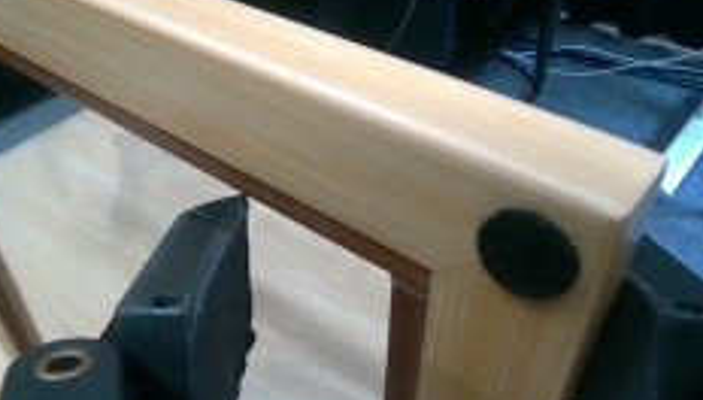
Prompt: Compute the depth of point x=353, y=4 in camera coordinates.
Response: 1.55 m

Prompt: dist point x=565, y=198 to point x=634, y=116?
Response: 1.75 m

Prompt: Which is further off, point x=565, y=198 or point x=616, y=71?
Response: Point x=616, y=71

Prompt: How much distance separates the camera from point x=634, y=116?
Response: 1.67 m

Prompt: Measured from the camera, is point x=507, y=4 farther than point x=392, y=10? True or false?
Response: True

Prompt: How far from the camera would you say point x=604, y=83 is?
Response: 1.78 m

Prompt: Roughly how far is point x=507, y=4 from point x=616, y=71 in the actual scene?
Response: 0.35 m

